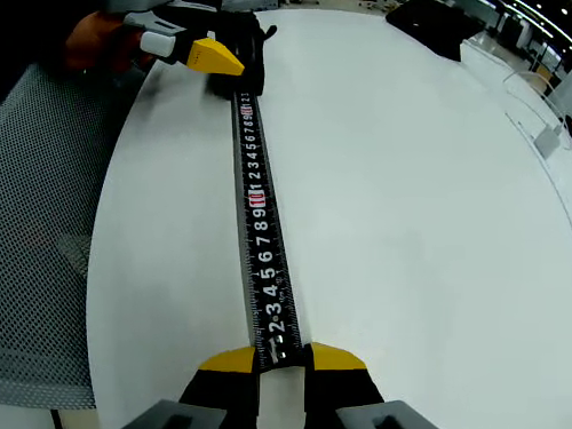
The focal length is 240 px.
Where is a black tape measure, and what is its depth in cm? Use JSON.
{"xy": [265, 276], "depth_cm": 12.3}
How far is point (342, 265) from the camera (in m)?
0.146
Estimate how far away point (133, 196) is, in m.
0.172
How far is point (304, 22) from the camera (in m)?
0.353
